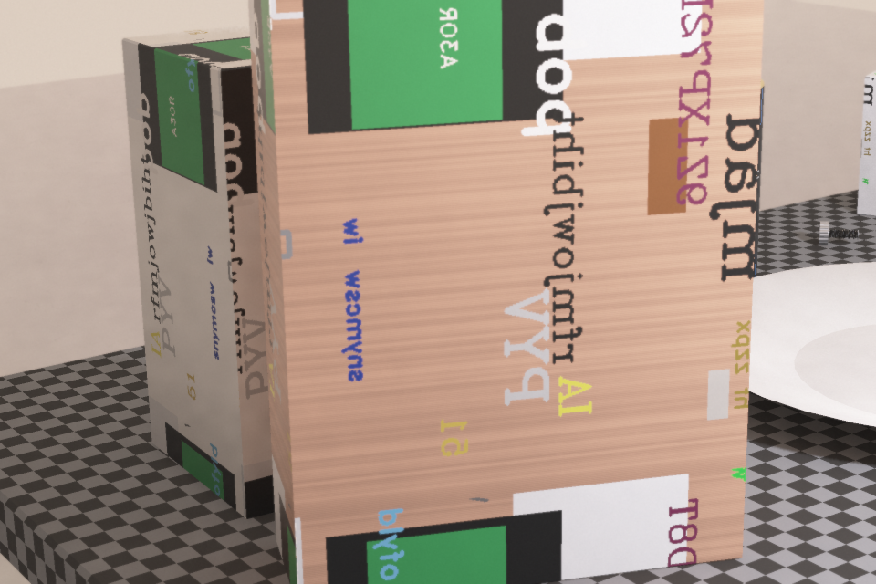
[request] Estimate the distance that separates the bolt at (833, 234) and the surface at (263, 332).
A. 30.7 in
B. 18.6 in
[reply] B. 18.6 in
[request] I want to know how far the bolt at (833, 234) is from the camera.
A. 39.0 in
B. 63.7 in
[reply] A. 39.0 in
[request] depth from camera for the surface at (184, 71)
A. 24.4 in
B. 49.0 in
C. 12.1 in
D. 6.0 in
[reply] A. 24.4 in
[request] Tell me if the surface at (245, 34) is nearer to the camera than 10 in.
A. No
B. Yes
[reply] A. No
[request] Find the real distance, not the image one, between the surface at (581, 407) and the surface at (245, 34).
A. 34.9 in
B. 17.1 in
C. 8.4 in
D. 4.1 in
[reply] C. 8.4 in
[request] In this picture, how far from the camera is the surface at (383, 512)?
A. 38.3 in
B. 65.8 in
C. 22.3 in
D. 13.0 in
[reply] C. 22.3 in
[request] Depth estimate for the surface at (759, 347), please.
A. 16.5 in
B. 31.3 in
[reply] B. 31.3 in
